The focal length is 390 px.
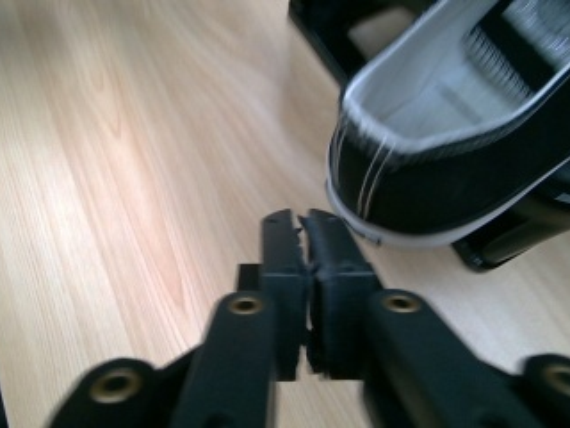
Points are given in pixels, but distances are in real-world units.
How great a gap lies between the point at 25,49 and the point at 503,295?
42.2 cm

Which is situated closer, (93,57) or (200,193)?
(200,193)

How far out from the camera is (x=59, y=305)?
0.819ft

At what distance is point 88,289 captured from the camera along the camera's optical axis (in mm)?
254

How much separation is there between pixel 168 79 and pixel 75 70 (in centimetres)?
8.0

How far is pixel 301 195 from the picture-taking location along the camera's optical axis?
28.3 cm

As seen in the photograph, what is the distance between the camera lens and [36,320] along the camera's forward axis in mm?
246

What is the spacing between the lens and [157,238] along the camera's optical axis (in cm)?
26.8

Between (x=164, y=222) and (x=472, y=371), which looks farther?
(x=164, y=222)

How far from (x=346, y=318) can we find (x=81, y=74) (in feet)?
1.081

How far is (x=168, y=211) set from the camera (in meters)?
0.275

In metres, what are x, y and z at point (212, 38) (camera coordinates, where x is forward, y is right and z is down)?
(0.331, -0.063, -0.152)

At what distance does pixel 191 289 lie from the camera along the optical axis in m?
0.256

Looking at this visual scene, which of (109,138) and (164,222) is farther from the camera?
(109,138)

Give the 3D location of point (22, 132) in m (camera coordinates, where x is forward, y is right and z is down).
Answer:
(0.294, -0.207, -0.064)

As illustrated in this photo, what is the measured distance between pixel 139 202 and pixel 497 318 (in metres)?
0.255

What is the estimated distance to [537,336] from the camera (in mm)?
252

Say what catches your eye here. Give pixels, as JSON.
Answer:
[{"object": "shoe", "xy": [462, 170]}]
